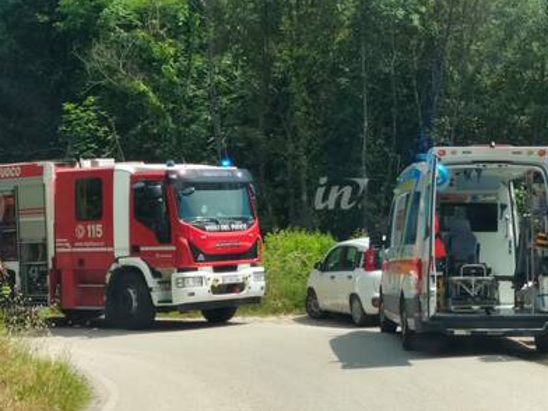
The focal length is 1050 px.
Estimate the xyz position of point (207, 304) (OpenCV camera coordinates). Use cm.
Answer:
(-125, 187, 2007)

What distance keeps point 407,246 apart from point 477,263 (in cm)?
119

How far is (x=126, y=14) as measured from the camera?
36.0m

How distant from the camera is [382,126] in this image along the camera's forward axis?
1417 inches

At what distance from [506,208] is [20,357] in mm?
8214

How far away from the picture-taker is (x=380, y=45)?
33.9 metres

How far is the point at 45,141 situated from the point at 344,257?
90.4 ft

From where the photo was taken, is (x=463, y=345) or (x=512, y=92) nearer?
(x=463, y=345)

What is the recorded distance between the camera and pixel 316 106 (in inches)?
1391

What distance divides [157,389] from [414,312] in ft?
12.5

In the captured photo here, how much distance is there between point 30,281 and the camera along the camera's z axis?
21.8m

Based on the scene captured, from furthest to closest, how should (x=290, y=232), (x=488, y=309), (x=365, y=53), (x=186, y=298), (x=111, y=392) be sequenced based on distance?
(x=365, y=53) → (x=290, y=232) → (x=186, y=298) → (x=488, y=309) → (x=111, y=392)

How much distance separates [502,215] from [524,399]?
19.3ft

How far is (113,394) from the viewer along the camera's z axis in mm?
12453

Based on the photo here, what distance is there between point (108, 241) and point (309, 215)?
14.9 m

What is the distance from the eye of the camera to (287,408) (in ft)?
36.0

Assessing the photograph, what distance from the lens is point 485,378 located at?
489 inches

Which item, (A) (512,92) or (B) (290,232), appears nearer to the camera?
(B) (290,232)

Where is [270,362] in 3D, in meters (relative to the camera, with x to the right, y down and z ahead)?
(-0.05, 2.20, 14.76)

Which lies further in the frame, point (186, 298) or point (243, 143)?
point (243, 143)

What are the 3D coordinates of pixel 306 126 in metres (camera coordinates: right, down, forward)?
(1.09, -2.63, 34.98)

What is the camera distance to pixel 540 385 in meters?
11.9

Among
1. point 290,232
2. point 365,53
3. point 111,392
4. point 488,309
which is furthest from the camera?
point 365,53
